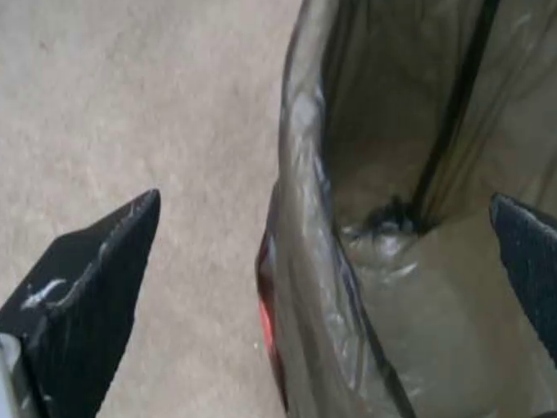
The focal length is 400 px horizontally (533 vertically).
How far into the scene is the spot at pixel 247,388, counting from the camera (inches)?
About 12.1in.
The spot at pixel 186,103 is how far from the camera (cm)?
About 40.2cm.
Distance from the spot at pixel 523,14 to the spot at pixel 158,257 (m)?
About 0.287m.
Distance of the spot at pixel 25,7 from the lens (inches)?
About 16.6in.
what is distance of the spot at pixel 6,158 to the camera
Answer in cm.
About 35.5cm.
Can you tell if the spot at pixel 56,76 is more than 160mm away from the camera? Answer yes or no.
Yes.
